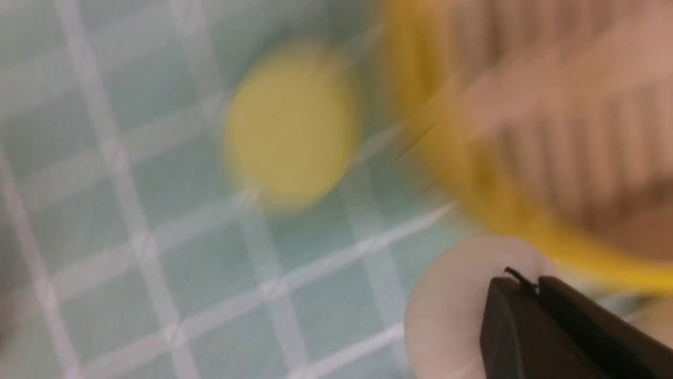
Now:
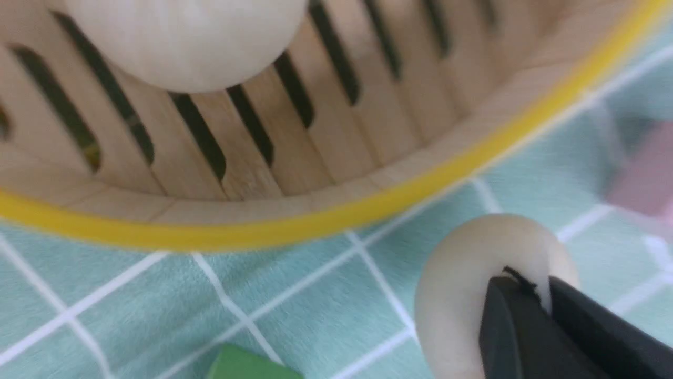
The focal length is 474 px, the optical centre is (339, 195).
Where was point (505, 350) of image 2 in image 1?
on the gripper
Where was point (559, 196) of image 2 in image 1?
out of view
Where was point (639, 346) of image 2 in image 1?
on the gripper
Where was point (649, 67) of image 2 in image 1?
out of view
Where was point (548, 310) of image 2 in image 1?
on the gripper
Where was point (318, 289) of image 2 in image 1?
hidden
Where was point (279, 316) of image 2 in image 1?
hidden
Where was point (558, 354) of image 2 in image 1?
on the gripper
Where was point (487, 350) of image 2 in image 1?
on the gripper
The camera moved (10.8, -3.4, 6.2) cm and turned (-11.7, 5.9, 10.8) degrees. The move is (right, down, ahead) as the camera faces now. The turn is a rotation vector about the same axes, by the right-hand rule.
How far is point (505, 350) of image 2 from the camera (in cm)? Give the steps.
Same point in image 1: it moves with the camera, so can't triangulate
Depth by eye ≈ 9.4 cm
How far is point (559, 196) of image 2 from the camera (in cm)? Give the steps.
Same point in image 1: out of view, so can't triangulate
Depth by eye ≈ 16.8 cm
